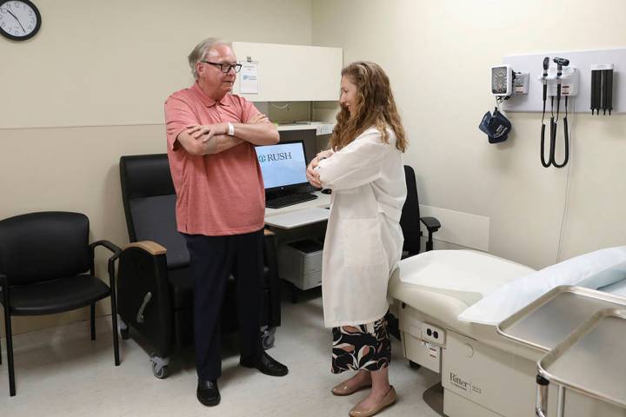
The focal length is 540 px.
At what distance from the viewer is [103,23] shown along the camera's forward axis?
10.1ft

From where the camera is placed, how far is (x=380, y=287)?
7.47 feet

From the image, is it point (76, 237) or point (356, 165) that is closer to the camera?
point (356, 165)

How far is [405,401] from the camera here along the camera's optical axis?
2467mm

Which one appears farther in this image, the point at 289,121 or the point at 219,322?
the point at 289,121

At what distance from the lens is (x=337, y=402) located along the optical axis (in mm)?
2465

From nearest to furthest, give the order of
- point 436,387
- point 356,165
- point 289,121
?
point 356,165 < point 436,387 < point 289,121

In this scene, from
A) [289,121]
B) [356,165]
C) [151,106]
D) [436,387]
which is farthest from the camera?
[289,121]

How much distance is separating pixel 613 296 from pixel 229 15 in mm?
2869

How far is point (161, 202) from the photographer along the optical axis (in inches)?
124

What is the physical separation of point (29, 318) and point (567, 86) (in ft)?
10.1

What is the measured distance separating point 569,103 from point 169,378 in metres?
2.32

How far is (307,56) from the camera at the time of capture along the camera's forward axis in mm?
3613

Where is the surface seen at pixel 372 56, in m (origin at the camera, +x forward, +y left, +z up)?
(3.53, -0.39, 0.99)

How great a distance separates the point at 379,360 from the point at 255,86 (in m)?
1.89

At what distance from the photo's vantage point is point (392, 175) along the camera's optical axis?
2.24m

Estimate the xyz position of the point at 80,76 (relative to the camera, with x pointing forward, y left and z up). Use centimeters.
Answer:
(306, 131, 74)

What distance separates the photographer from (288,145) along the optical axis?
3.64 m

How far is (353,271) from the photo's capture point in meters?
2.23

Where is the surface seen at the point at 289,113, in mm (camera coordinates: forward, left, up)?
(3969, 174, 694)

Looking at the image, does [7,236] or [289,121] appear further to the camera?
[289,121]

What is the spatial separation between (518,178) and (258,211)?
135cm

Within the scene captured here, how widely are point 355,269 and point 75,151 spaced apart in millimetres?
1851
